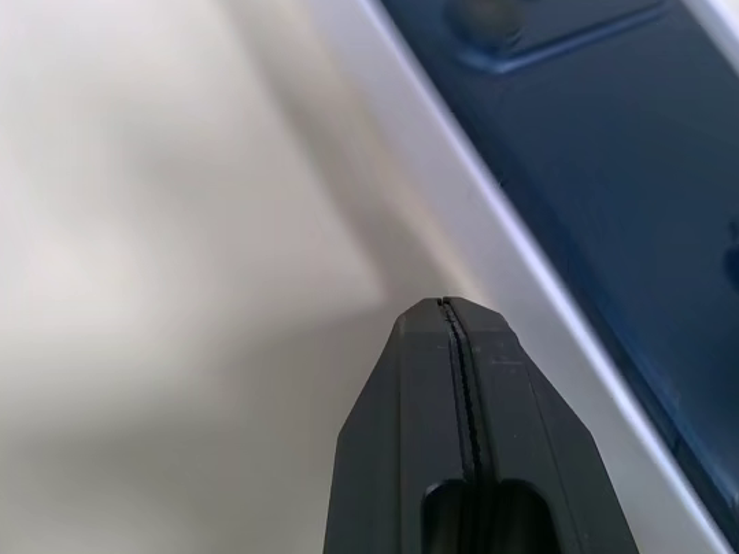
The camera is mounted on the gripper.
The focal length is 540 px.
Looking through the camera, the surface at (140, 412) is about 3 inches away.
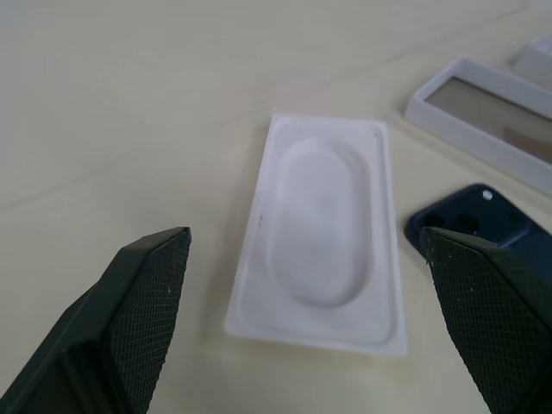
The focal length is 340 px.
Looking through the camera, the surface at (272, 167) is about 9 inches away.
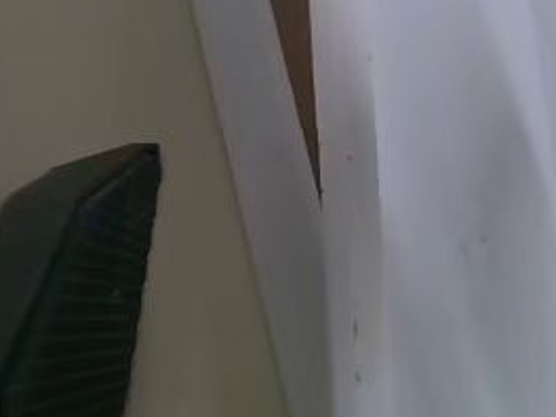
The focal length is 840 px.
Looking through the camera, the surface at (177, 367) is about 5 inches away.
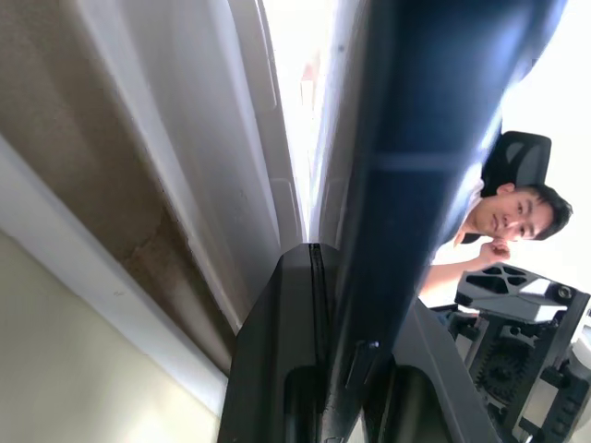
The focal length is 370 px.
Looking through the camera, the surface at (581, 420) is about 5 inches away.
